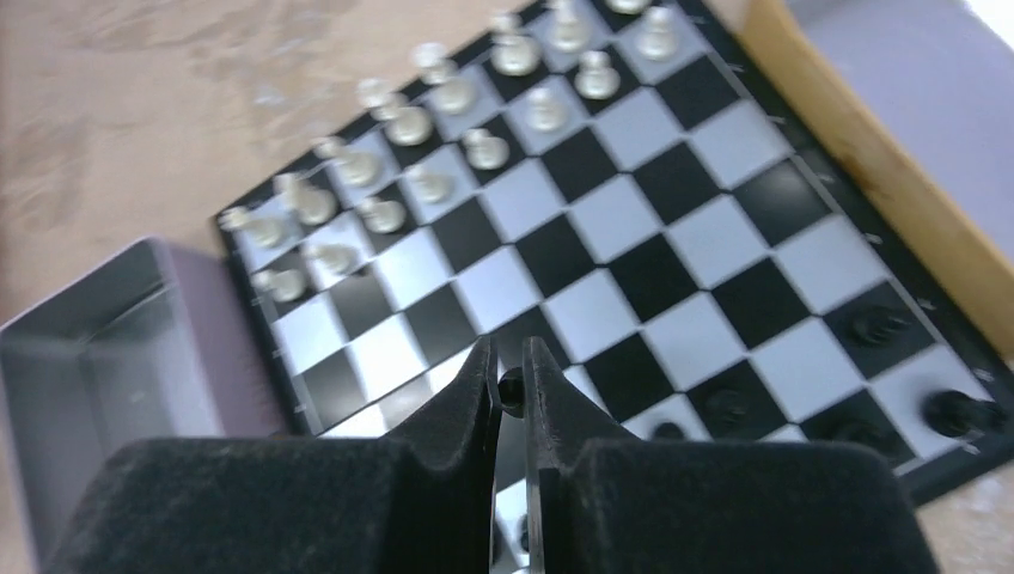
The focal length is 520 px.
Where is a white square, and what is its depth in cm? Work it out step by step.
Pixel: (716, 239)
Opposite edges: (684, 260), (750, 221)
Apparent size = √((750 - 684)² + (260 - 221)²) = 77 px
True size ≈ 3.2 cm
Depth = focal length × true size / apparent size = 520 × 3.2 / 77 = 21.6 cm
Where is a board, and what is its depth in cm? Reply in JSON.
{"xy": [670, 242], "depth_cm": 22.9}
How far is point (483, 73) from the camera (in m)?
0.265
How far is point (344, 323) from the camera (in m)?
0.259
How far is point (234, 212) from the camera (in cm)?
25.5
